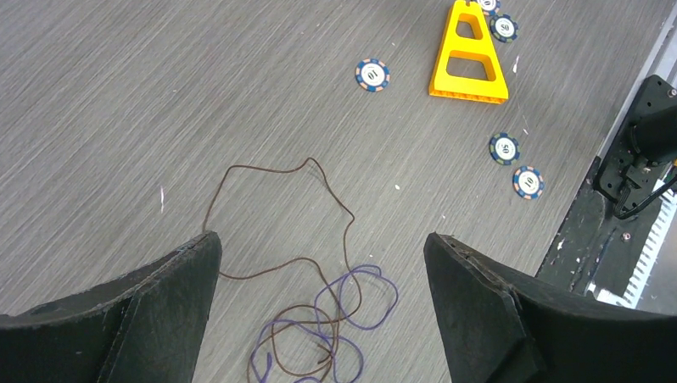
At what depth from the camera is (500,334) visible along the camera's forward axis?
8.6cm

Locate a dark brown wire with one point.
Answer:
(272,172)

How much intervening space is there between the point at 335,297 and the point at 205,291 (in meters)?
0.255

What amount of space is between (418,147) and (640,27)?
16.01 inches

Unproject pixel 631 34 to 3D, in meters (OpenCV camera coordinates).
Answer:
(0.417, -0.224, 0.522)

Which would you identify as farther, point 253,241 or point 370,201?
point 370,201

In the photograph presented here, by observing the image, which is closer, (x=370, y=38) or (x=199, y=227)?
(x=199, y=227)

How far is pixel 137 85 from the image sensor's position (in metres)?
0.367

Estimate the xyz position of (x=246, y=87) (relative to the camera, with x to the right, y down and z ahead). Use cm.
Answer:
(-9.8, -11.1, 39.0)

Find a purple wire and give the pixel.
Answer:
(374, 286)

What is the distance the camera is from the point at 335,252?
0.377m

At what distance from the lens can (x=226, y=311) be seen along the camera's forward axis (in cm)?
34.5

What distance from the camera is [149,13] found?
1.256ft

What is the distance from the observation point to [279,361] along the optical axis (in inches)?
13.63

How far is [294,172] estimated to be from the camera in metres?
0.384

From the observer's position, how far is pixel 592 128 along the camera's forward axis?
477mm

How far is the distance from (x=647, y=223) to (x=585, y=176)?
3.90 inches

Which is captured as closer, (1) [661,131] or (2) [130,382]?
(2) [130,382]

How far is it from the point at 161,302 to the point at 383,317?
0.312 m
